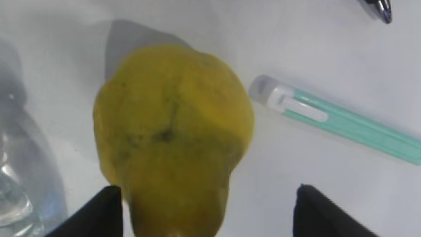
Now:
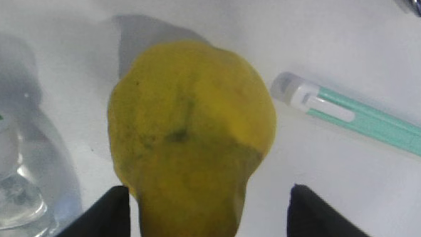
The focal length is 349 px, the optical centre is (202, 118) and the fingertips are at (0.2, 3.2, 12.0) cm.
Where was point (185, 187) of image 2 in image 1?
[172, 182]
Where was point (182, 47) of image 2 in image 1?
[166, 50]
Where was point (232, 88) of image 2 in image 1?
[214, 89]
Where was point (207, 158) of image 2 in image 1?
[192, 155]
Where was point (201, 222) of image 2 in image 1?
[189, 213]
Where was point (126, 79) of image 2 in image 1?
[112, 81]
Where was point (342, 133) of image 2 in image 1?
[316, 133]
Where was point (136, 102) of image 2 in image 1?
[123, 103]
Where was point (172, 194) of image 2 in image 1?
[160, 189]
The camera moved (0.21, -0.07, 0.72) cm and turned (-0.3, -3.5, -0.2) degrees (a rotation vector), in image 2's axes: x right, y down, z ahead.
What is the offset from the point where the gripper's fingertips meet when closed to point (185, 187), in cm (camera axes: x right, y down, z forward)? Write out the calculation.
Same point in image 1: (172, 182)
Lens distortion: small
Corrected for the turn = (172, 182) rotated by (0.3, 3.5, 0.2) degrees = (193, 180)
Parallax in x = 193 - 185 = 8 px, too small to triangulate
Depth by eye ≈ 10.5 cm
Right of the camera = (x - centre x) × depth / focal length = (185 - 202) × 10.5 / 349 = -0.5 cm
Down from the camera = (y - centre y) × depth / focal length = (187 - 118) × 10.5 / 349 = 2.1 cm
Offset = (right, down, depth) - fingertips = (-0.5, 2.1, 10.5) - (0.2, 3.2, 12.0) = (-0.7, -1.1, -1.5) cm
Between the fingers? maybe
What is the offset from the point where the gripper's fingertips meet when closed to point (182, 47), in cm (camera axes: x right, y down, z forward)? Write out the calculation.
Same point in image 1: (166, 50)
Lens distortion: small
Corrected for the turn = (166, 50) rotated by (0.3, 3.5, 0.2) degrees = (188, 48)
Parallax in x = 188 - 182 = 6 px, too small to triangulate
Depth by eye ≈ 12.7 cm
Right of the camera = (x - centre x) × depth / focal length = (182 - 202) × 12.7 / 349 = -0.7 cm
Down from the camera = (y - centre y) × depth / focal length = (47 - 118) × 12.7 / 349 = -2.6 cm
Offset = (right, down, depth) - fingertips = (-0.7, -2.6, 12.7) - (0.2, 3.2, 12.0) = (-0.9, -5.8, 0.7) cm
Between the fingers? no
